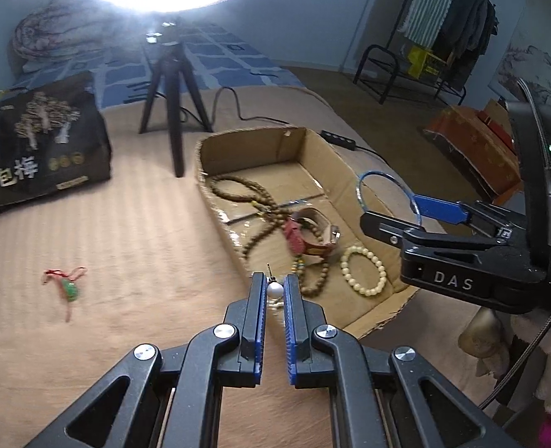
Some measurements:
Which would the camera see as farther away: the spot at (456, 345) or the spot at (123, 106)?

The spot at (123, 106)

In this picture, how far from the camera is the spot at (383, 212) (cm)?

Approximately 28.1 centimeters

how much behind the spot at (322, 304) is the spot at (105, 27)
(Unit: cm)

Approximately 32.5 centimeters

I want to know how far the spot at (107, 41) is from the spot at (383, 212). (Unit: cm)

Approximately 107.7 centimeters

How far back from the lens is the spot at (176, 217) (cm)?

Approximately 28.5 centimeters

